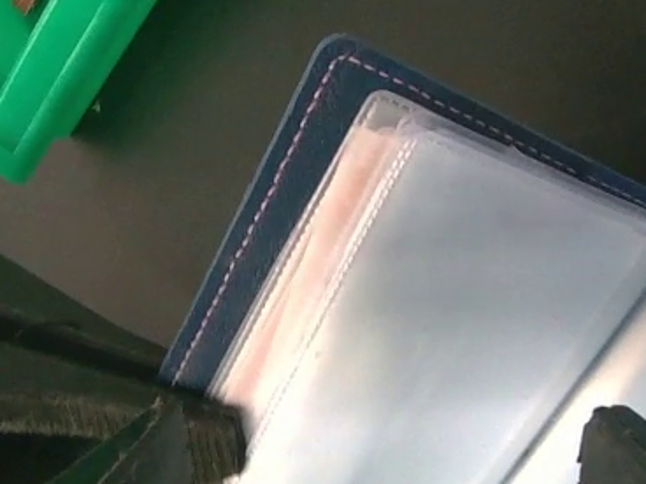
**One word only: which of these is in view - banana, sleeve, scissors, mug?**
Sleeve

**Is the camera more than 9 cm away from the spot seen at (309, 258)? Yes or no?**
Yes.

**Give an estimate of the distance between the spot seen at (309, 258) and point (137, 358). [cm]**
About 5.1 cm.

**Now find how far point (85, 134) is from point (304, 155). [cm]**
About 24.8 cm.

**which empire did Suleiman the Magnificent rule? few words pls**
the Ottoman Empire

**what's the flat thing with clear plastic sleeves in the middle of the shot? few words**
a card holder or wallet

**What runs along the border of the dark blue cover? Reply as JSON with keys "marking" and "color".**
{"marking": "dashed stitching", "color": "pink"}

